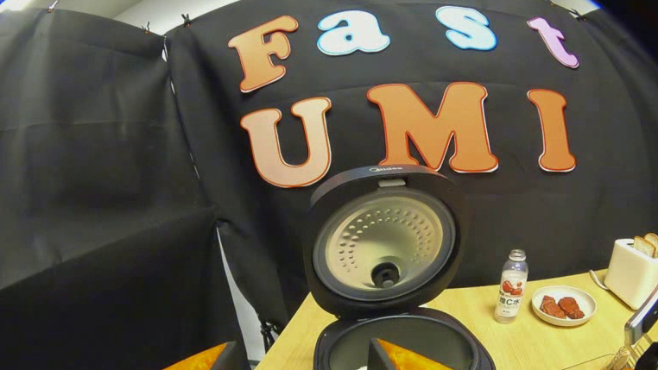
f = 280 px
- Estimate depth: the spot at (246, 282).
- approx. 108.8 cm
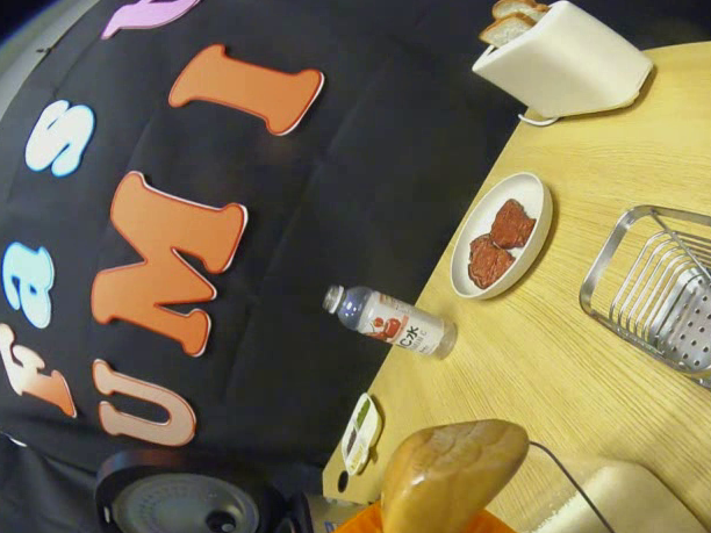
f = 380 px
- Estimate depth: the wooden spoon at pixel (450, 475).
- approx. 7.1 cm
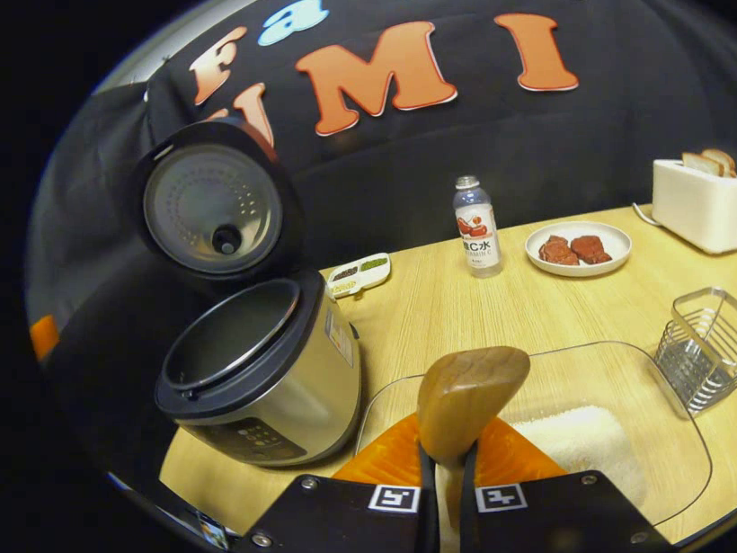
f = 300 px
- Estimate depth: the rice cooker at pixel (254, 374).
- approx. 20.8 cm
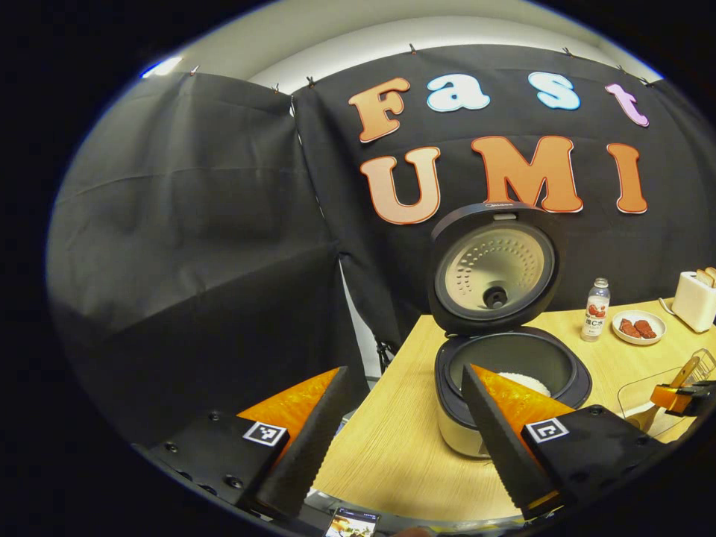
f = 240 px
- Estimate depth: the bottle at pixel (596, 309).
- approx. 36.9 cm
